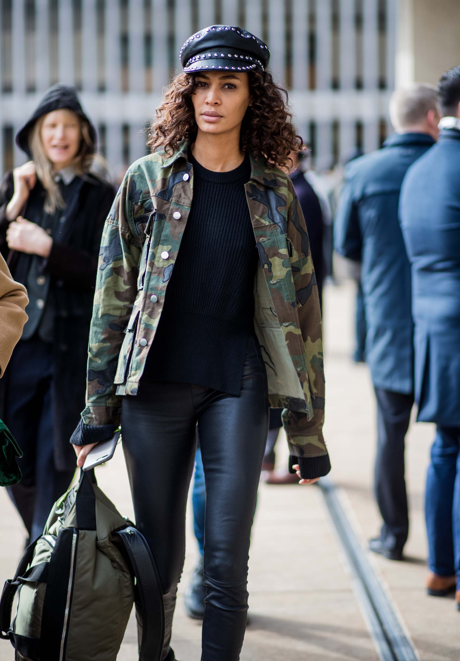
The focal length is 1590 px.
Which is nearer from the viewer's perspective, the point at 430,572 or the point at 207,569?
the point at 207,569

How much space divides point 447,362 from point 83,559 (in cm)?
268

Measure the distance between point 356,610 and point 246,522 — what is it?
2223 millimetres

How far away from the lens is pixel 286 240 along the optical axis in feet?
16.6

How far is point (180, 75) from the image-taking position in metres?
5.17

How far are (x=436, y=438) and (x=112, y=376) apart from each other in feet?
8.23

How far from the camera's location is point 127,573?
16.2 feet

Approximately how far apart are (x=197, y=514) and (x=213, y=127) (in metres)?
2.33

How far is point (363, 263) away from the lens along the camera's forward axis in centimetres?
848

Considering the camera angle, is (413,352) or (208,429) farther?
(413,352)

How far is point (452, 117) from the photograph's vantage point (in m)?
7.07

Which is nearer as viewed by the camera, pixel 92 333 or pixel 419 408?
pixel 92 333

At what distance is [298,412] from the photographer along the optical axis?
5367 millimetres

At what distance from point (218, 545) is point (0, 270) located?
1055mm

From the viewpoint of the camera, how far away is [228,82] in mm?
5035

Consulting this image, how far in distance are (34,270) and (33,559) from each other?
91.2 inches

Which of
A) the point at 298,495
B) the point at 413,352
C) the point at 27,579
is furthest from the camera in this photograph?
the point at 298,495

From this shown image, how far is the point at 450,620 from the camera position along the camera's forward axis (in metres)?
6.72

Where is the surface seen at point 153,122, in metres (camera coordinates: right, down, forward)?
(-0.26, -0.71, 5.46)

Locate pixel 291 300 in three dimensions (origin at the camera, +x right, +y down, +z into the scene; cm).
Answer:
(19, -9, 505)

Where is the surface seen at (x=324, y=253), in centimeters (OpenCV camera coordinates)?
(56, -46, 957)

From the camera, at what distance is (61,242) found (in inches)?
273

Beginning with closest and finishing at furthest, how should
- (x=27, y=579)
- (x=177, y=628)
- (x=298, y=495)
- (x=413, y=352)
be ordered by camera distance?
(x=27, y=579) < (x=177, y=628) < (x=413, y=352) < (x=298, y=495)
